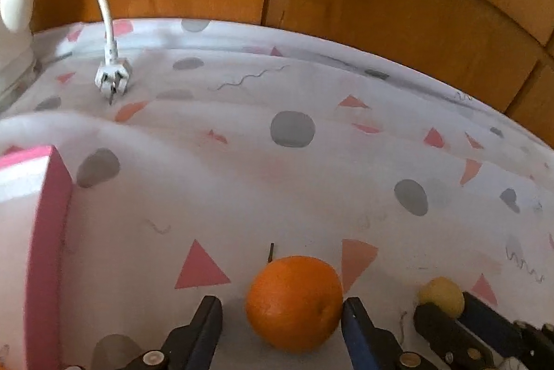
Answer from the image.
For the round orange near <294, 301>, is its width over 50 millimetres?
No
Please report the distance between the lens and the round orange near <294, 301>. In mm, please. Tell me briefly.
Roughly 102 millimetres.
